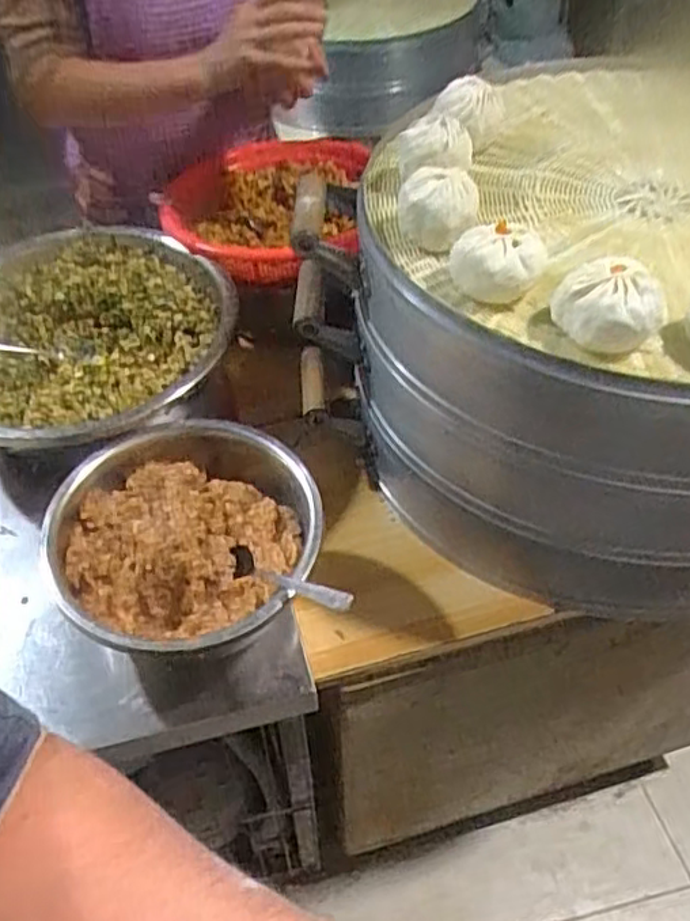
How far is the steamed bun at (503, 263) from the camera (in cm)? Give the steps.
Endpoints: (446, 261), (547, 261)
Real size ≈ 8.3 cm
Size in the image = 547 - 446 = 101 px
Focal length ≈ 770 px
Depth = focal length · real size / size in the image = 770 · 8.3 / 101 = 63.3 cm
